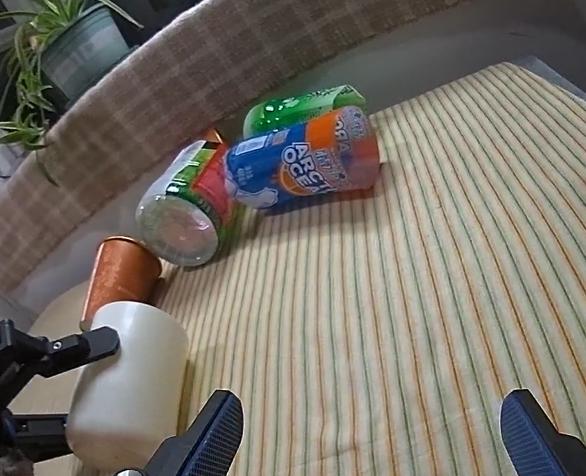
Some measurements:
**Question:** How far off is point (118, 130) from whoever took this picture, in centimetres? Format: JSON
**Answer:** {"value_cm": 46.4}

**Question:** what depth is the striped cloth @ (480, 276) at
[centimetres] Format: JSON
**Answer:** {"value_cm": 19.8}

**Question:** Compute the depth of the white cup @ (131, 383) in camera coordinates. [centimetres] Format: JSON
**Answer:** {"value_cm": 21.7}

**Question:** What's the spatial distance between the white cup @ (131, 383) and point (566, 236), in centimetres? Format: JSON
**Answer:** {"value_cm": 25.5}

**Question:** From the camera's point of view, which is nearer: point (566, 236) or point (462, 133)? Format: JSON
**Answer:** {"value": "point (566, 236)"}

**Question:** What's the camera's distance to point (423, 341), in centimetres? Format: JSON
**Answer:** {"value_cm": 19.1}

